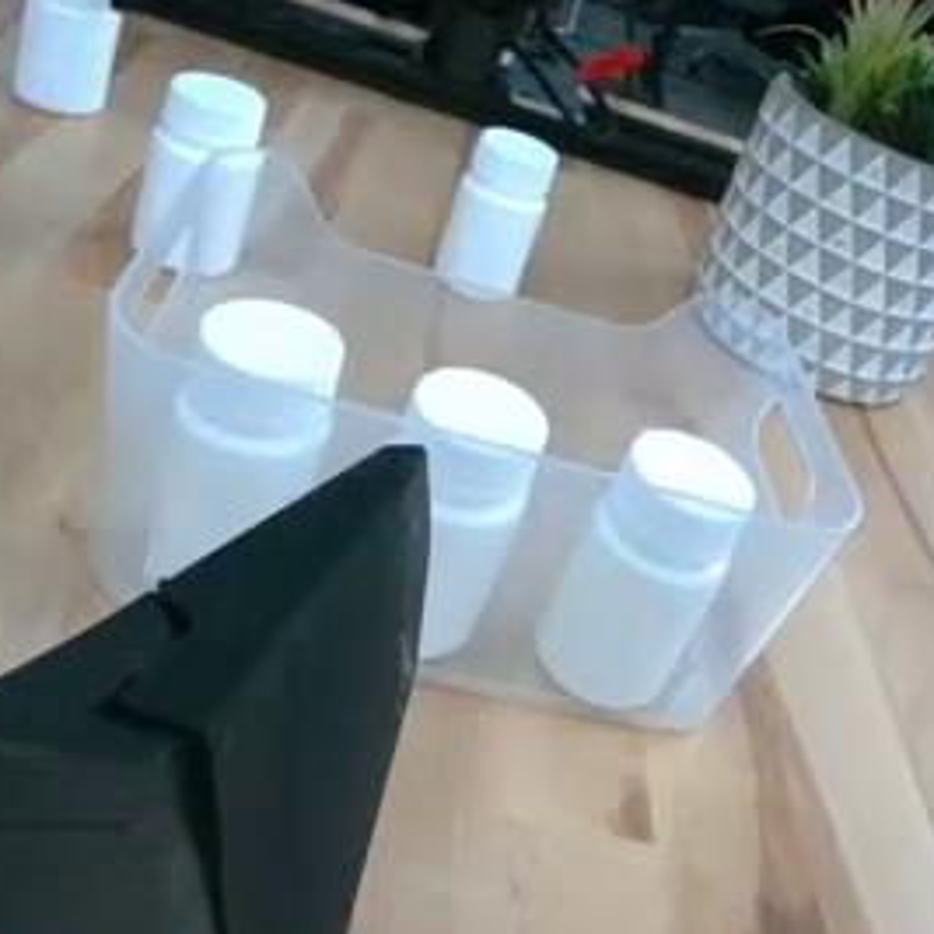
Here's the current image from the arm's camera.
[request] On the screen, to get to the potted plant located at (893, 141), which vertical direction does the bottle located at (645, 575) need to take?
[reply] Up.
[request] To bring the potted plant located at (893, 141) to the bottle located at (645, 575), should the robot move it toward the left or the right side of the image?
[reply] Left.
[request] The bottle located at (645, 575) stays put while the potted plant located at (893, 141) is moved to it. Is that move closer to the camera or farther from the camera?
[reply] Closer.
